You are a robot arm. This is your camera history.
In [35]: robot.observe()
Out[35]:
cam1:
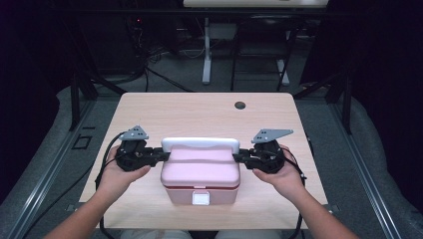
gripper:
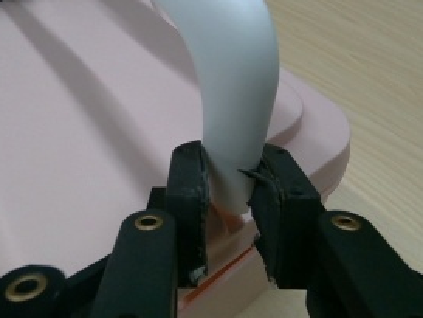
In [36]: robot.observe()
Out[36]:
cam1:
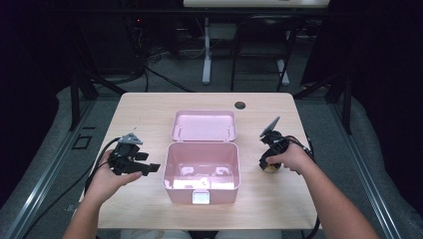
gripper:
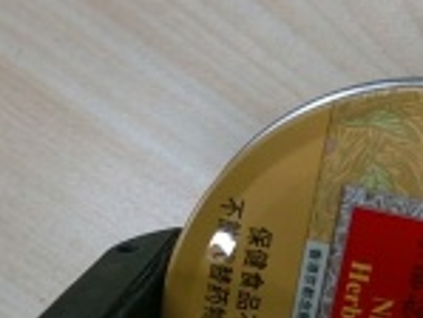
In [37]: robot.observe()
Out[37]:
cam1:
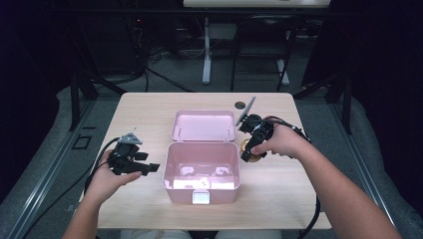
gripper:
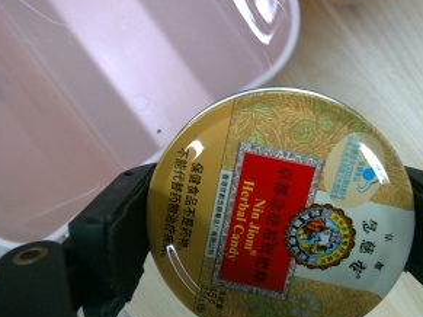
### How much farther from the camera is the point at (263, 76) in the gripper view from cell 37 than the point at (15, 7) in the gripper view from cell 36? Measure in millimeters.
87

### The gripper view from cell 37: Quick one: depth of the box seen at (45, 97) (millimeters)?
267

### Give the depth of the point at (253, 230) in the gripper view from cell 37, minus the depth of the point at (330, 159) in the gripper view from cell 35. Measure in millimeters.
-84

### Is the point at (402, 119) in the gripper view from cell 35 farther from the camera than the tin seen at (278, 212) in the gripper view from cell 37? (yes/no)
Yes

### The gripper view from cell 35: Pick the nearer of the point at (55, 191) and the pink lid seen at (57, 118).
point at (55, 191)

